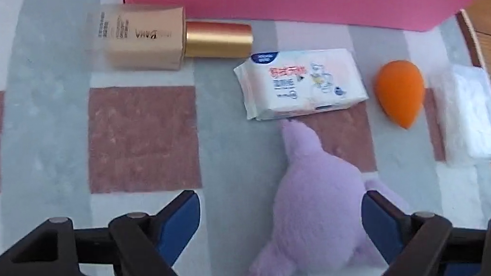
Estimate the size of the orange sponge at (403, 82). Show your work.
Real span ~ 4.5 cm
Opposite edges: (386, 114), (413, 64)
Span in pixels = sqrt((413 - 386)**2 + (114 - 64)**2) = 57 px
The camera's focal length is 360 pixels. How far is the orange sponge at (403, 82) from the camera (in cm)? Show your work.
Depth = focal length * real span / span in pixels = 360 * 4.5 / 57 = 28.4 cm
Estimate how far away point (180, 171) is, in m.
0.218
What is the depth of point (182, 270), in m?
0.199
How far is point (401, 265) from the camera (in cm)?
7.2
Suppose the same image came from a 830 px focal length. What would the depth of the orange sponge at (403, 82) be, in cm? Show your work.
Depth = focal length * real span / span in pixels = 830 * 4.5 / 57 = 65.5 cm
